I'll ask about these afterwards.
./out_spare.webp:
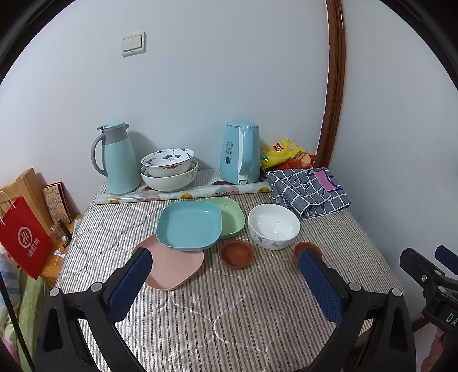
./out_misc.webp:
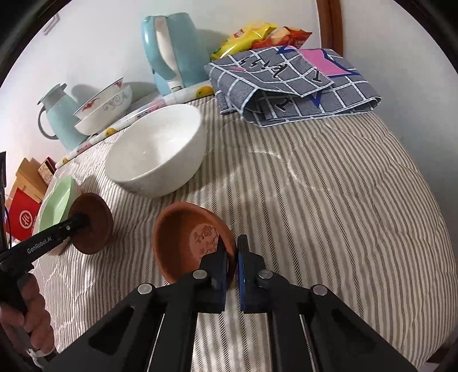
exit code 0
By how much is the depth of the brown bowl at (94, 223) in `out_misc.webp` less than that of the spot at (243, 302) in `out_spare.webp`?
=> 12.5 cm
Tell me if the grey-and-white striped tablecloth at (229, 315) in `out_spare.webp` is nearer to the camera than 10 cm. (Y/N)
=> N
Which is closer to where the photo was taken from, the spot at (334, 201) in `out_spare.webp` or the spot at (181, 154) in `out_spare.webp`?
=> the spot at (334, 201) in `out_spare.webp`
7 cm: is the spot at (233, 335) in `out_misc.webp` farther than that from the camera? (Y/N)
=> Y
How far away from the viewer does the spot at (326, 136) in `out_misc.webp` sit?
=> about 19.4 cm
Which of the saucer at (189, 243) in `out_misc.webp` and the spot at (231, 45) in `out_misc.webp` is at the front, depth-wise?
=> the saucer at (189, 243) in `out_misc.webp`
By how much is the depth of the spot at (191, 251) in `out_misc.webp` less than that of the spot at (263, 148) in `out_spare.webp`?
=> 57.7 cm
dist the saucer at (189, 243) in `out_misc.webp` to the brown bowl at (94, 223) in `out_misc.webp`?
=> about 13.9 cm
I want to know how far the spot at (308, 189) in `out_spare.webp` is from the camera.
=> about 53.3 cm
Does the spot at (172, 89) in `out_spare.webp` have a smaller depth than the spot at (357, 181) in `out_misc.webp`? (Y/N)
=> N
